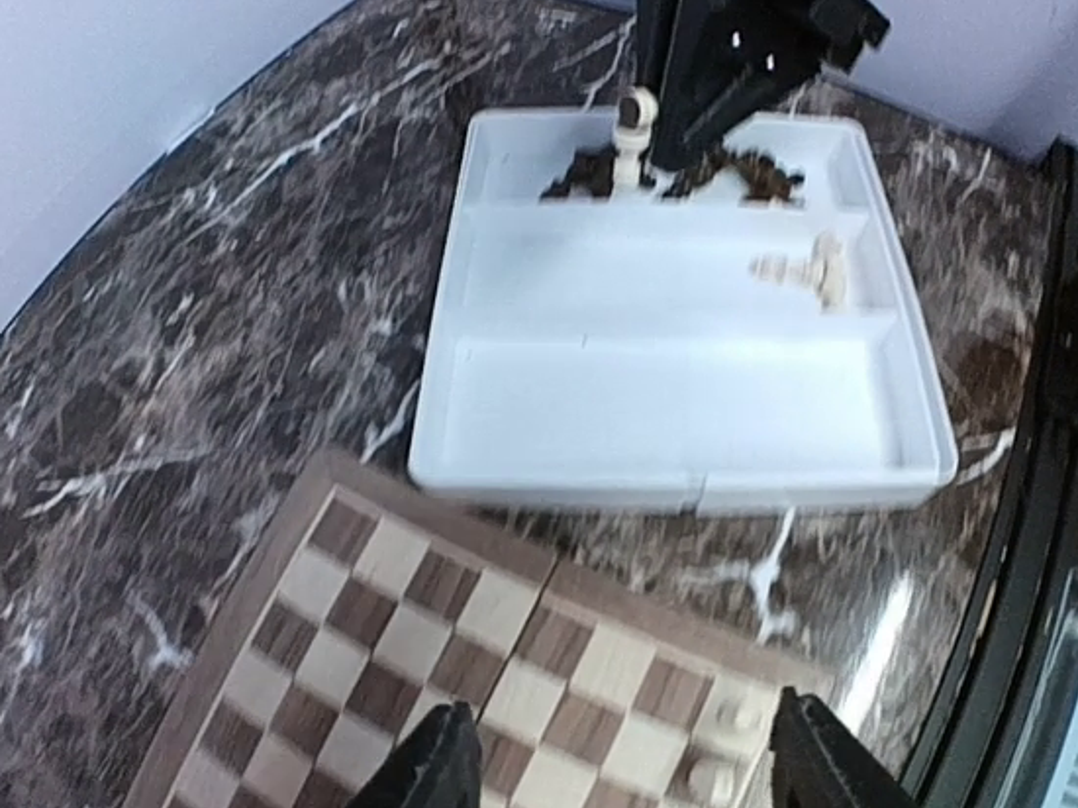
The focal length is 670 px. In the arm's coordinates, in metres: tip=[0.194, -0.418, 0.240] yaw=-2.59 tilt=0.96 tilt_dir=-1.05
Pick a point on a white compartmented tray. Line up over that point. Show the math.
White compartmented tray: at (616, 363)
Where the gripper would land: (610, 739)
Gap right in the picture ≈ 0.006 m
Gap up in the picture ≈ 0.203 m
Picture right, in the arm's axes = (cos(yaw), sin(yaw)) = (cos(-2.59), sin(-2.59)) = (-0.852, -0.524)
Picture up, in the arm's axes = (-sin(yaw), cos(yaw)) = (0.524, -0.852)
Move = gap right × picture right + gap up × picture up = 0.006 × (-0.852, -0.524) + 0.203 × (0.524, -0.852) = (0.101, -0.176) m
Target = tip + move = (0.194, -0.418) + (0.101, -0.176) = (0.295, -0.594) m
Distance to move = √(0.101² + (-0.176)²) = 0.203 m
Already lined up (within 0.02 m)? 0.203 ≥ 0.02, so no
